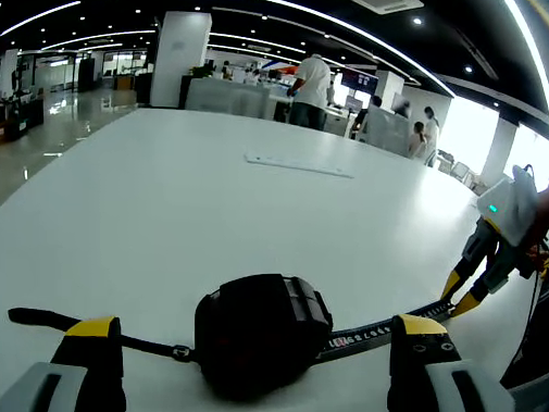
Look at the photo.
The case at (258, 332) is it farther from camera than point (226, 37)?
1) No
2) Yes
1
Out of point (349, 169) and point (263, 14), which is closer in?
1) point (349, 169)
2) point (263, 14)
1
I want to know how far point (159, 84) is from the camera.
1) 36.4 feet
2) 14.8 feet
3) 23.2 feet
2
